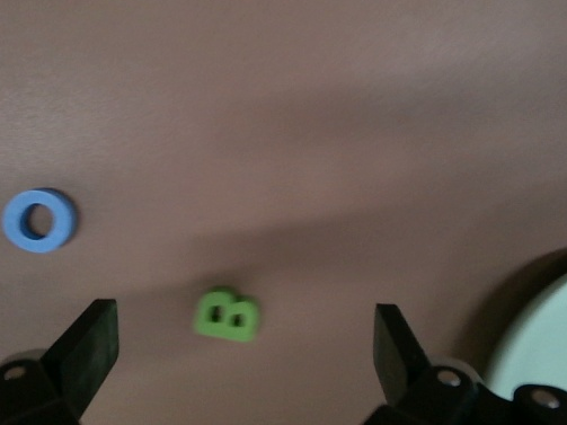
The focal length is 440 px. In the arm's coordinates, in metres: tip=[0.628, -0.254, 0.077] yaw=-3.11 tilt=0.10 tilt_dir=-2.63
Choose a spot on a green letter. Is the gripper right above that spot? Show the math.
Green letter: pixel (226, 315)
Spot straight below the gripper: (242, 264)
Offset right in the image ≈ -0.010 m
Offset up in the image ≈ -0.026 m
Image right, in the arm's axes = (cos(yaw), sin(yaw)) = (cos(-3.11), sin(-3.11)) = (-1.000, -0.032)
Image up, in the arm's axes = (-sin(yaw), cos(yaw)) = (0.032, -1.000)
Move = offset right × image right + offset up × image up = -0.010 × (-1.000, -0.032) + (-0.026) × (0.032, -1.000) = (0.009, 0.026) m
New position = tip + move = (0.628, -0.254) + (0.009, 0.026) = (0.637, -0.228) m
Length of the move = √(0.009² + 0.026²) = 0.028 m
Lined up (within 0.02 m)? 0.028 ≥ 0.02, so no
